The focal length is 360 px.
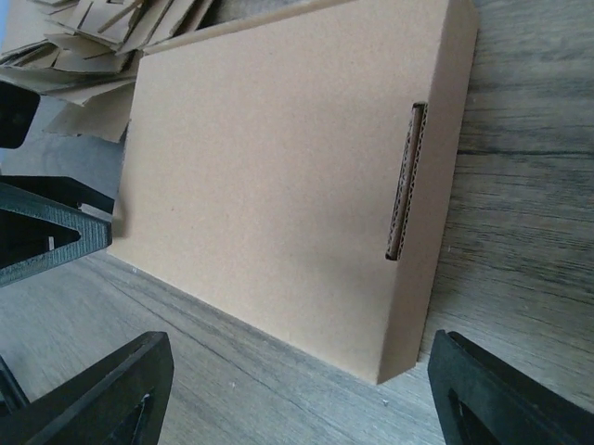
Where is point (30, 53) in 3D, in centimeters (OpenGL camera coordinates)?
(-31.6, 20.2, -42.8)

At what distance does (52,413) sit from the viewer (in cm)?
5.6

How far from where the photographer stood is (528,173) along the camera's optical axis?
11.9 centimetres

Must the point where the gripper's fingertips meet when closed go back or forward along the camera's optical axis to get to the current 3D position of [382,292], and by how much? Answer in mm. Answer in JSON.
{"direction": "forward", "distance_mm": 18}

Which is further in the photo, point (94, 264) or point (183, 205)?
point (94, 264)

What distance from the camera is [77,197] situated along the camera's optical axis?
262 millimetres

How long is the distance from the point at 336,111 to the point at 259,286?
0.074m

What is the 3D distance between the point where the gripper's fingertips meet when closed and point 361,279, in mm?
34

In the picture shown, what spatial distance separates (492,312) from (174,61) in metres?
0.201

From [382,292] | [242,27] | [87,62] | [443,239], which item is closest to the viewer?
[382,292]

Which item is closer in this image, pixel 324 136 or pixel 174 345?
pixel 324 136

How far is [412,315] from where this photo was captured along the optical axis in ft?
0.410

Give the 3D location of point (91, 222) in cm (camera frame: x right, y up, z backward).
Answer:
(-12.2, 0.0, -21.5)

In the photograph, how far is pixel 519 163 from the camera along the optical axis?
0.397 ft

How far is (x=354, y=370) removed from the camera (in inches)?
4.64

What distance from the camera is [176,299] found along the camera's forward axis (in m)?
0.242

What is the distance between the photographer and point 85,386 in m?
0.065

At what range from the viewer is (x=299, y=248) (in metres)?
0.134

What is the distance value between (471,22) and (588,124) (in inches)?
2.01

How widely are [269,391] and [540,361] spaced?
0.400 feet

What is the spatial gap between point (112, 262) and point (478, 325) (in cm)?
28.4

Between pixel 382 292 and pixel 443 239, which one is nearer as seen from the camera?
pixel 382 292

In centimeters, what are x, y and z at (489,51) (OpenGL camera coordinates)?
(7.0, 6.2, -13.0)

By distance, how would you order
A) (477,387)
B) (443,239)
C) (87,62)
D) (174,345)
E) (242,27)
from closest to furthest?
(477,387) → (443,239) → (242,27) → (174,345) → (87,62)

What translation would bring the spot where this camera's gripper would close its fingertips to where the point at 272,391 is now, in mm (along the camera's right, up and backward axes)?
(-13, -51, -87)

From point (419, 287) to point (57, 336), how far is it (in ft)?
1.297

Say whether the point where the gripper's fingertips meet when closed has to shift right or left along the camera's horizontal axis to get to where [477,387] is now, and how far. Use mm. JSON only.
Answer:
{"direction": "right", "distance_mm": 37}
